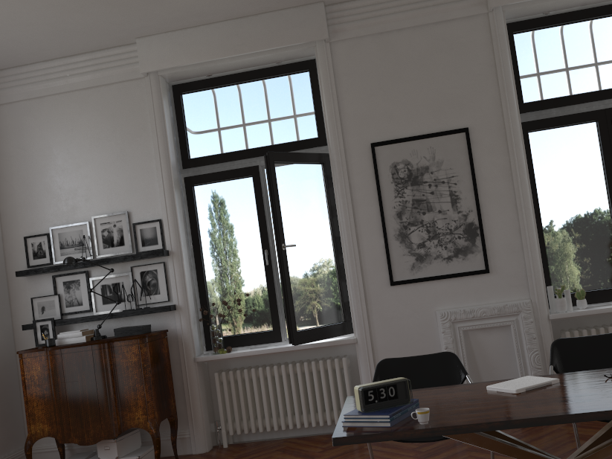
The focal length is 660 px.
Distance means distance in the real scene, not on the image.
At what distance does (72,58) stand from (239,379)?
3.54 meters

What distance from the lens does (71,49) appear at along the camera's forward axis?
21.0ft

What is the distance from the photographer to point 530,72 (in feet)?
20.5

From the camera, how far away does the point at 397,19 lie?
6.13 metres

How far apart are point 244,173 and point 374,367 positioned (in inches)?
88.8

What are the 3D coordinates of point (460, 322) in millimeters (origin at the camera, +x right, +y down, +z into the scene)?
(1381, 831, 5885)

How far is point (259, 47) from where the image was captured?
6174mm

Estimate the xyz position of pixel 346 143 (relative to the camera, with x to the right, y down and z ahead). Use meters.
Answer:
(0.37, -0.80, 6.16)

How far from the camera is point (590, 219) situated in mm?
6101

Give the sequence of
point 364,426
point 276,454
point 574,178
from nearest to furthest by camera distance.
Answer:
1. point 364,426
2. point 276,454
3. point 574,178

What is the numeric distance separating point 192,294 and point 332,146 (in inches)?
77.4

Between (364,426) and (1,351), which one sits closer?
(364,426)

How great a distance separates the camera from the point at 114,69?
645 centimetres

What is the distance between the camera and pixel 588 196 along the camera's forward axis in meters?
6.12

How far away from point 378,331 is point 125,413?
235cm

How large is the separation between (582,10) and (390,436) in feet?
16.0

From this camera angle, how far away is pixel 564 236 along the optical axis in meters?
6.12

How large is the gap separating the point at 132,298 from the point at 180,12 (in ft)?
8.71

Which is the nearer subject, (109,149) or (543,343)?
(543,343)

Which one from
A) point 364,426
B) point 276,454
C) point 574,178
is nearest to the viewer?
point 364,426

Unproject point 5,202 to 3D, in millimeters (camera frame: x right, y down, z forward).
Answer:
(-3014, -268, 6579)

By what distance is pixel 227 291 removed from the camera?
21.4ft

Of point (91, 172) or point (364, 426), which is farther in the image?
point (91, 172)
